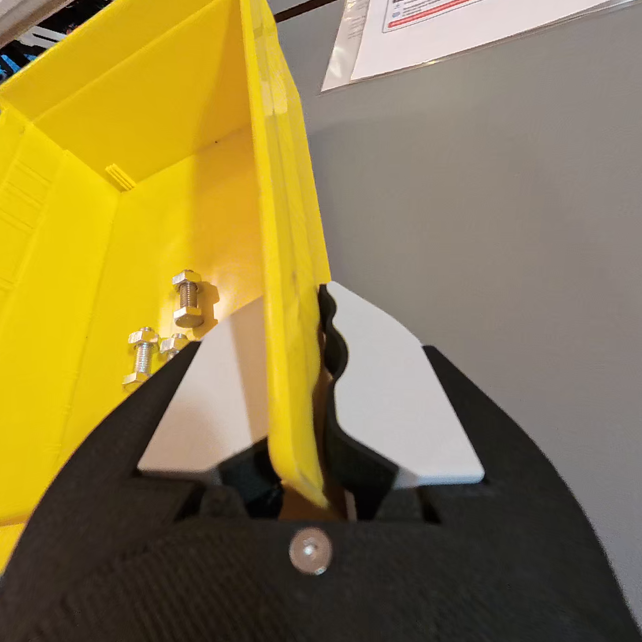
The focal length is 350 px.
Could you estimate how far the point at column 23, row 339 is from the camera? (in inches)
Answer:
Roughly 8.5 in.
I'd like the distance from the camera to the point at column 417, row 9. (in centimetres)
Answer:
It's roughly 28.1 cm from the lens.
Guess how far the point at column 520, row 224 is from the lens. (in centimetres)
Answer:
That's 18.1 cm.
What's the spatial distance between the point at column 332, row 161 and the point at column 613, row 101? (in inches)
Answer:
Just about 6.4 in.
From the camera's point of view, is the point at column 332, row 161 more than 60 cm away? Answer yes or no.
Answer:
No.
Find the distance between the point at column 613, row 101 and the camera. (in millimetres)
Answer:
About 184 mm.
